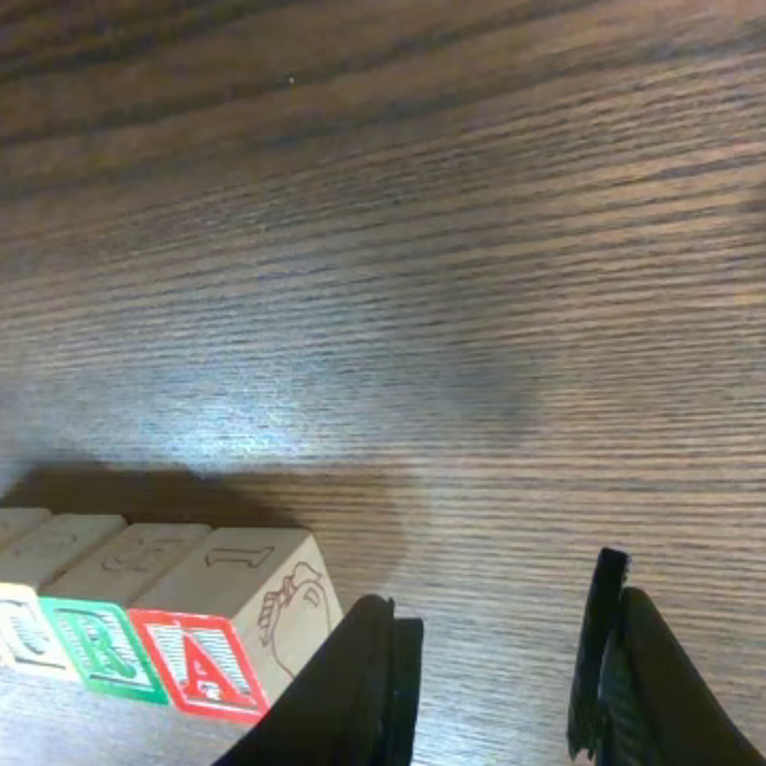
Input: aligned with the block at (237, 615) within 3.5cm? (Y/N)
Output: N
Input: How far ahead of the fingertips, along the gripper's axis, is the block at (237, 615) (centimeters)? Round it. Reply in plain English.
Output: For the fingertips to be even with the block at (237, 615), the arm must advance 3cm.
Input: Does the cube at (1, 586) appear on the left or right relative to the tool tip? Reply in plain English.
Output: To grasp the cube at (1, 586), the jaws have to slide left.
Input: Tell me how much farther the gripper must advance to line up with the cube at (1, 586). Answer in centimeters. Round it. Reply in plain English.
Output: The approach depth from the fingertips to the cube at (1, 586) is about 6cm.
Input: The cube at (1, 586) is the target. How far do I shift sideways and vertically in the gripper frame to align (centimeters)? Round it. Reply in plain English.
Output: To line the gripper up with the cube at (1, 586) in its own frame, it should move 11cm left and 4cm down.
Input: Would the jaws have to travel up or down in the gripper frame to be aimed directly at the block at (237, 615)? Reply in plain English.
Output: In the gripper's own frame, pointing straight at the block at (237, 615) requires the gripper to move down.
